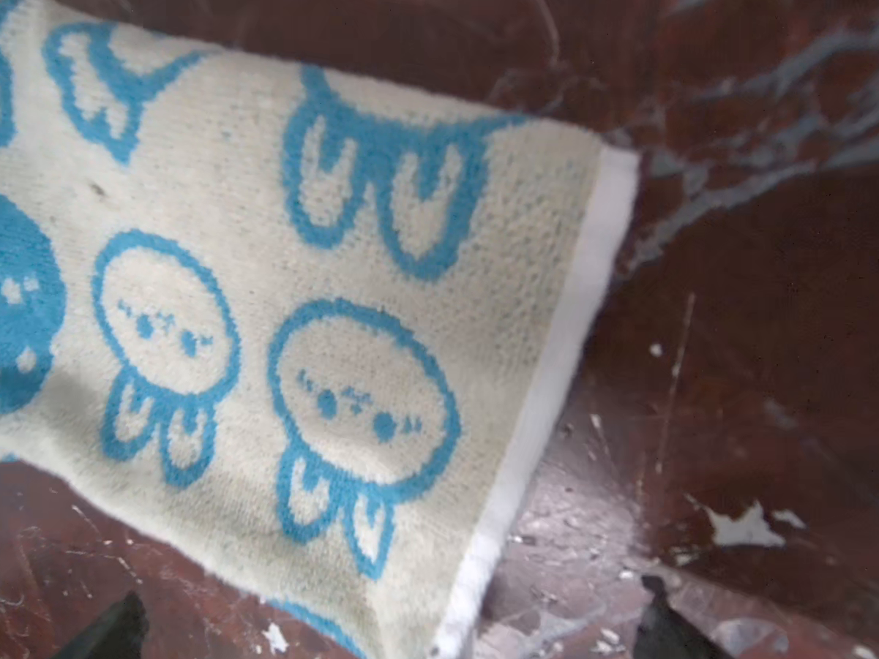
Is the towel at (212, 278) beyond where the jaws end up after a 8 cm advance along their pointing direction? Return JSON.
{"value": false}

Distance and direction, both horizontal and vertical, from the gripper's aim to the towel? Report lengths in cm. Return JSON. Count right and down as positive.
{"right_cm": -3.6, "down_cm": -5.0}

